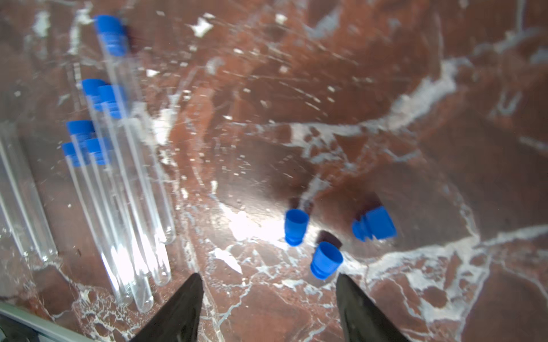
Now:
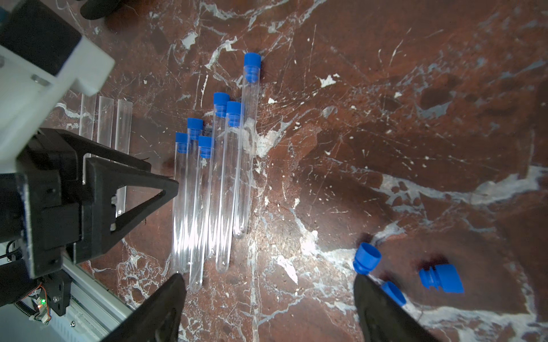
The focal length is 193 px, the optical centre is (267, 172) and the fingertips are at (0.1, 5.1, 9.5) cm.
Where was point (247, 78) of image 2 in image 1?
[110, 51]
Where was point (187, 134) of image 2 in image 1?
[72, 142]
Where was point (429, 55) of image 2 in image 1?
out of view
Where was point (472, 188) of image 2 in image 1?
[387, 110]
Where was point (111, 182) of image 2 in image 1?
out of view
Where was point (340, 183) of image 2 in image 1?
[251, 149]
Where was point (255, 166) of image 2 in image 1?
[160, 157]
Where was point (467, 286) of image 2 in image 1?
[405, 225]
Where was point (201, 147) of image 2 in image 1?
[94, 153]
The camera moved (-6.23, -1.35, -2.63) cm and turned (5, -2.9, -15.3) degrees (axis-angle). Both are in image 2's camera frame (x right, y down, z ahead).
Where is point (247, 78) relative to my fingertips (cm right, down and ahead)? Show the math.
In image 1: (110, 51)
Lens distortion: small
Corrected for the turn = (110, 51) rotated by (-5, 2.9, 15.3) degrees = (165, 45)
Shift in x = 165 - 247 = -82 px
Pixels from centre = 165 - 267 = -102 px
Depth = (focal length × move right - pixels from centre × move ahead) / shift = (193 × (-6.23) - (-102) × (-2.63)) / (-82) = (-1202.39 - 268.26) / (-82) = -1470.65 / (-82) = 17.9 cm
Right of the camera ≈ -1.8 cm
Down from the camera ≈ -8.1 cm
From the fingertips = (right, down, depth) - fingertips = (-1.8, -8.1, 17.9) - (0.1, 5.1, 9.5) = (-1.9, -13.2, 8.4) cm
Between the fingers? no
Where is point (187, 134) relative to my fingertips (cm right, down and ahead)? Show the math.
In image 1: (72, 142)
Lens distortion: small
Corrected for the turn = (72, 142) rotated by (-5, 2.9, 15.3) degrees = (106, 114)
Shift in x = 106 - 187 = -81 px
Pixels from centre = 106 - 267 = -161 px
Depth = (focal length × move right - pixels from centre × move ahead) / shift = (193 × (-6.23) - (-161) × (-2.63)) / (-81) = (-1202.39 - 423.43) / (-81) = -1625.82 / (-81) = 20.1 cm
Right of the camera ≈ -8.3 cm
Down from the camera ≈ -3.7 cm
From the fingertips = (right, down, depth) - fingertips = (-8.3, -3.7, 20.1) - (0.1, 5.1, 9.5) = (-8.4, -8.8, 10.6) cm
Between the fingers? no
